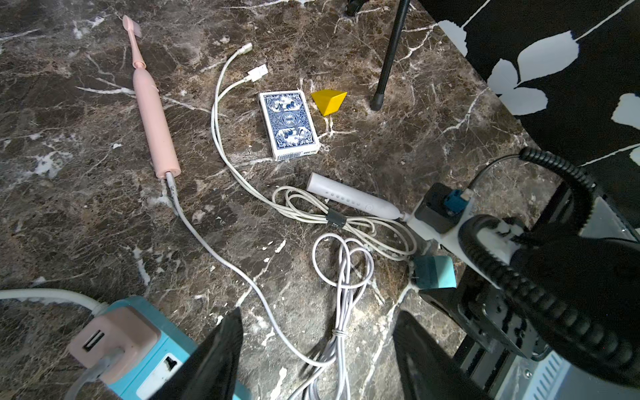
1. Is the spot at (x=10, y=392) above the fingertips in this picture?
No.
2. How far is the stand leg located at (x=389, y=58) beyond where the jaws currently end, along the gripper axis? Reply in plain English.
The stand leg located at (x=389, y=58): 317 mm.
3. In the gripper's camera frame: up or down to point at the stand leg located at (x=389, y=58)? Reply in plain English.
Up, as the camera sees it.
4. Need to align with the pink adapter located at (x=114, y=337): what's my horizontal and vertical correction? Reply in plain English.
140 mm left and 67 mm down, roughly.
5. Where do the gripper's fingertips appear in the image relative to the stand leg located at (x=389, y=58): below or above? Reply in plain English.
The gripper's fingertips appear below the stand leg located at (x=389, y=58) in the image.
